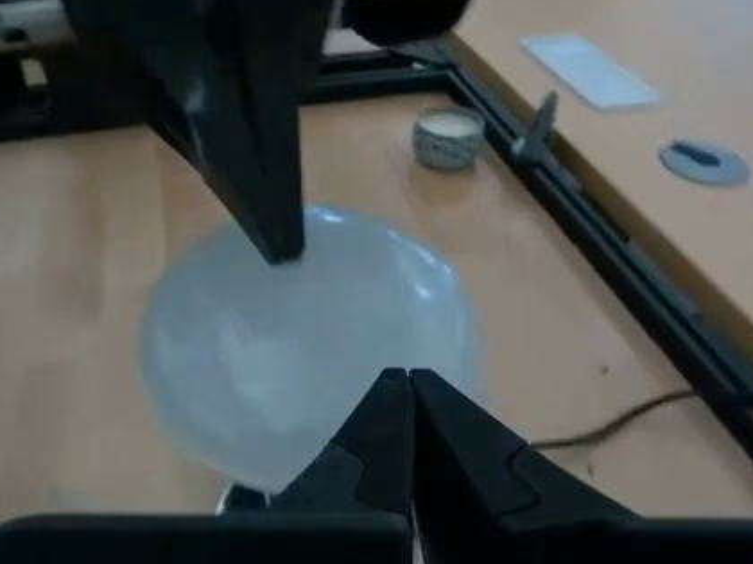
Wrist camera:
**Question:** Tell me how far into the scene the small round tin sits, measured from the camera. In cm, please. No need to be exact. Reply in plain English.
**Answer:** The camera is 48cm from the small round tin.

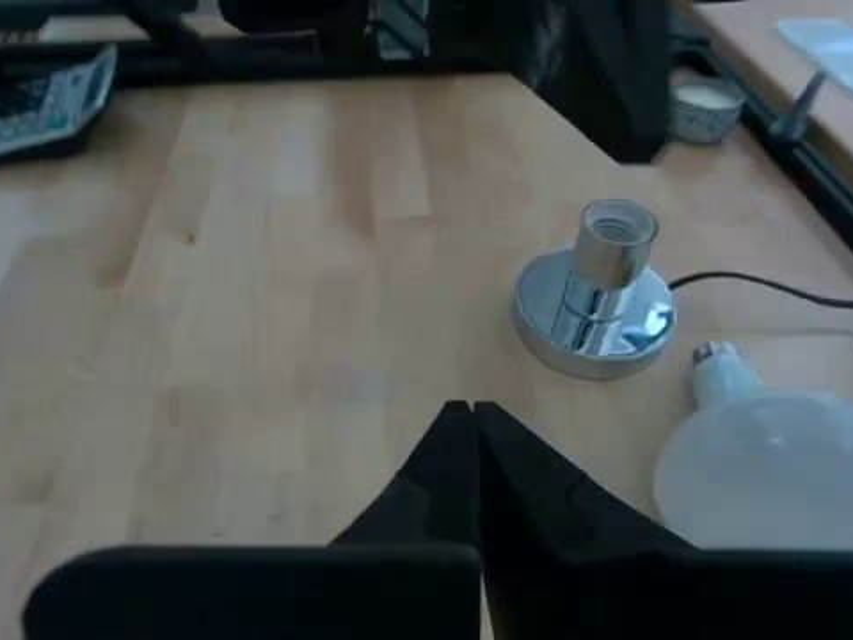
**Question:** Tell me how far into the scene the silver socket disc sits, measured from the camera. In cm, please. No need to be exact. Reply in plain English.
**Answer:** The camera is 34cm from the silver socket disc.

